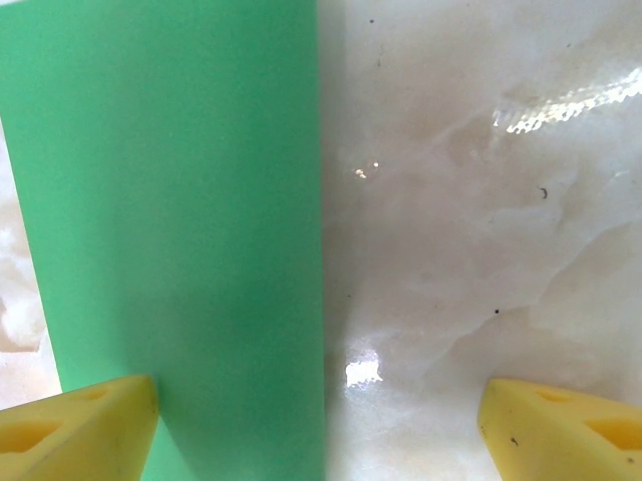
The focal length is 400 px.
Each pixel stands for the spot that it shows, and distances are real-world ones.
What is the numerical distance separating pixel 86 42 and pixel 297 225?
0.181ft

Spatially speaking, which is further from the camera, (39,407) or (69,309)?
(69,309)

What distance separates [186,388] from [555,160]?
0.306 ft

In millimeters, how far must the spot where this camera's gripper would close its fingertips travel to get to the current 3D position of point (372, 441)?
20

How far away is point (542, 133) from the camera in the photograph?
7.4 centimetres

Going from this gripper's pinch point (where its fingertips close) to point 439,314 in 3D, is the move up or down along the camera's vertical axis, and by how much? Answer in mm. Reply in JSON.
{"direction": "up", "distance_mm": 20}

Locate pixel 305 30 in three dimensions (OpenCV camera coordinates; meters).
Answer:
(-0.003, -0.042, 0.076)

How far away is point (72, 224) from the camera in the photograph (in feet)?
0.293

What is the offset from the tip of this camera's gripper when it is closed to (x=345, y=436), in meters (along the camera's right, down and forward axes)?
(0.006, 0.014, 0.007)

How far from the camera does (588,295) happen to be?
79mm

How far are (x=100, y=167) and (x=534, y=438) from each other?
0.336 feet

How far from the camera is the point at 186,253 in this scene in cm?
8.5

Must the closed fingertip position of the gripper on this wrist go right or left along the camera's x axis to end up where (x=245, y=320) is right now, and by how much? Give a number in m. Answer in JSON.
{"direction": "left", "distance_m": 0.017}

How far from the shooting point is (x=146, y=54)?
0.247 ft

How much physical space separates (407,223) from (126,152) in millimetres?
60

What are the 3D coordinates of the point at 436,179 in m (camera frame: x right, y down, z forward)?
(0.023, -0.013, 0.080)

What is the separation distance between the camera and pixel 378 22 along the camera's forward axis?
7.5 cm

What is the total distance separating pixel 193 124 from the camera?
0.077 metres

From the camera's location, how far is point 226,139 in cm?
7.7

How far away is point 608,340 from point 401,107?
6.4 cm

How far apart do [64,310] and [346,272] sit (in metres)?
0.071

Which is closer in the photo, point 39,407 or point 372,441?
point 39,407

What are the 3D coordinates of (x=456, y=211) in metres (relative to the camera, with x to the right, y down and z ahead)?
(0.028, -0.007, 0.080)

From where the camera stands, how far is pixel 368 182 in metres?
0.083
